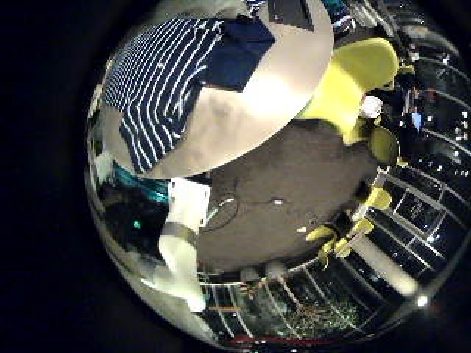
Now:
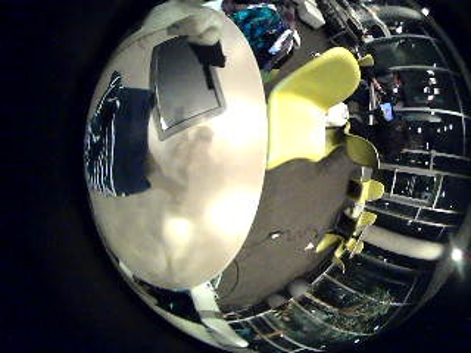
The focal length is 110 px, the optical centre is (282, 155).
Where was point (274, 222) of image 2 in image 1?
[282, 188]
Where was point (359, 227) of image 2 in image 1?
[355, 231]
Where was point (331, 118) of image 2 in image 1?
[365, 108]
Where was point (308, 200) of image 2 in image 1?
[319, 180]
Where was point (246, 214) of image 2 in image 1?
[303, 96]
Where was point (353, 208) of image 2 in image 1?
[356, 210]
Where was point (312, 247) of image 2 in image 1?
[304, 233]
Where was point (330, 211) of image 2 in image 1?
[334, 203]
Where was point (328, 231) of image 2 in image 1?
[325, 223]
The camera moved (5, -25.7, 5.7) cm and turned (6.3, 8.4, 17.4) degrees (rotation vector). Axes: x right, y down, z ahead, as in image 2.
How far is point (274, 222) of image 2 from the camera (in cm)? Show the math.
In image 1: (282, 188)
Lens distortion: too large to triangulate
Depth ≈ 117.5 cm
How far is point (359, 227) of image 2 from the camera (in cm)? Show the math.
In image 1: (355, 231)
Lens distortion: too large to triangulate
Depth ≈ 211.2 cm
